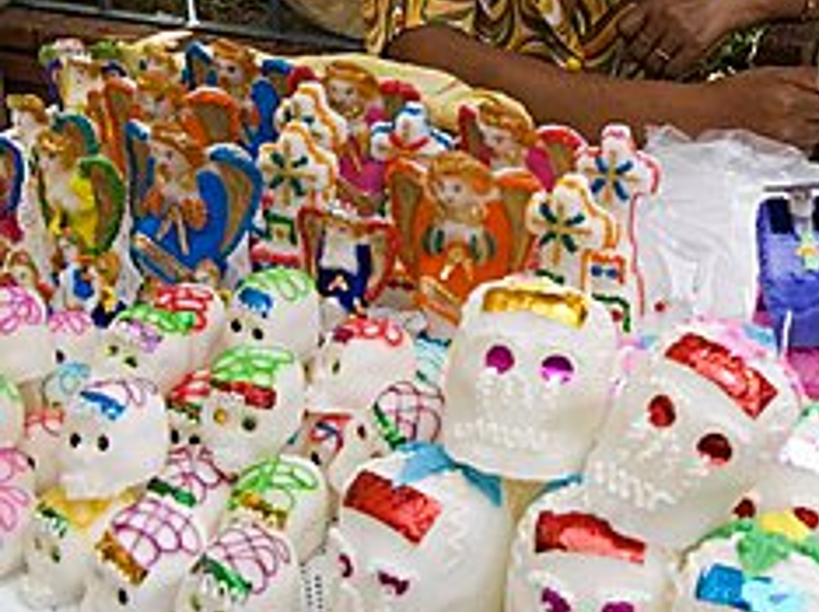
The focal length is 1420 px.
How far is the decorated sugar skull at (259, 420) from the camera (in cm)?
84.1
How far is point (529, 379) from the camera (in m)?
0.758
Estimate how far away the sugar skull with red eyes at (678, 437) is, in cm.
72.4
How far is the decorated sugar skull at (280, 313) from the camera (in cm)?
92.0
